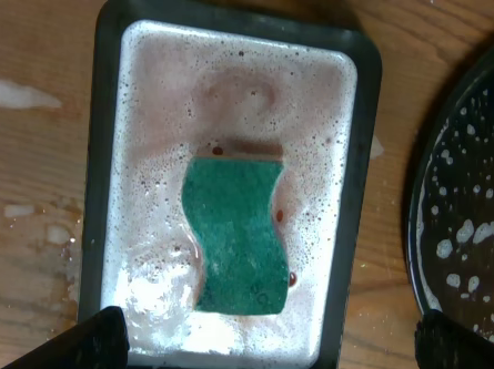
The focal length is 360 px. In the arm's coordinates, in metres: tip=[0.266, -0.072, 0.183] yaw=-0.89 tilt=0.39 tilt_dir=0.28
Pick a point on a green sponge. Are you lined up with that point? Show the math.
Green sponge: pixel (229, 184)
Going straight down, the gripper lands at: (235, 224)
Error right in the picture: about -0.004 m
Error up in the picture: about 0.028 m
Picture right, in the arm's axes = (cos(yaw), sin(yaw)) = (cos(-0.89), sin(-0.89)) = (0.629, -0.777)
Picture up, in the arm's axes = (-sin(yaw), cos(yaw)) = (0.777, 0.629)
Move = error right * picture right + error up * picture up = -0.004 * (0.629, -0.777) + 0.028 * (0.777, 0.629) = (0.019, 0.021) m
Target = tip + move = (0.266, -0.072) + (0.019, 0.021) = (0.285, -0.051) m
Distance to move = sqrt(0.019^2 + 0.021^2) = 0.028 m
Lined up (within 0.02 m)? 0.028 >= 0.02, so no
